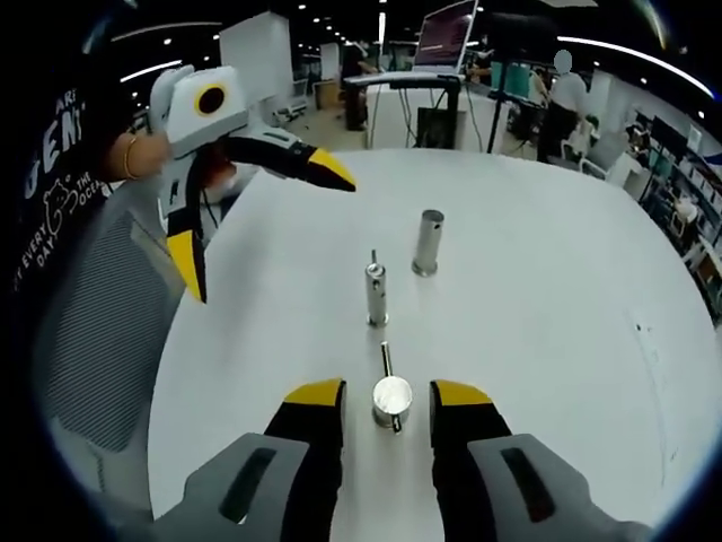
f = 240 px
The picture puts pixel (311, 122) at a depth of 354.2 cm.
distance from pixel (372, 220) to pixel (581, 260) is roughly 30.3 cm
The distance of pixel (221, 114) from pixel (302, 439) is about 22.1 cm.
